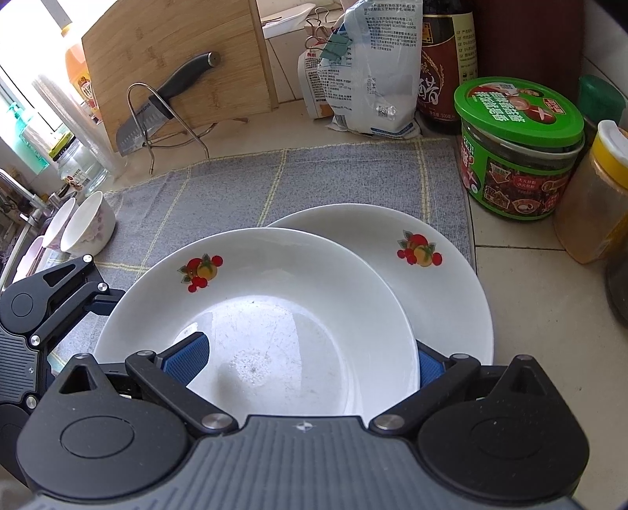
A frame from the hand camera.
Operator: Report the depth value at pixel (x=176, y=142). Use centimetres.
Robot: Somewhere near 44.7 cm.
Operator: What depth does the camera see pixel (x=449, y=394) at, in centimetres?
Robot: 6.6 cm, roughly.
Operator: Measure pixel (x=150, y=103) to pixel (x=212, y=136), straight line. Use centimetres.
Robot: roughly 11.4 cm
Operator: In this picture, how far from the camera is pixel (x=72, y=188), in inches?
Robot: About 25.4 in.
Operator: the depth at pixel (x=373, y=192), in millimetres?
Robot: It's roughly 240 mm from the lens.
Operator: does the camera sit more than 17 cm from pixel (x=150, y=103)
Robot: Yep.
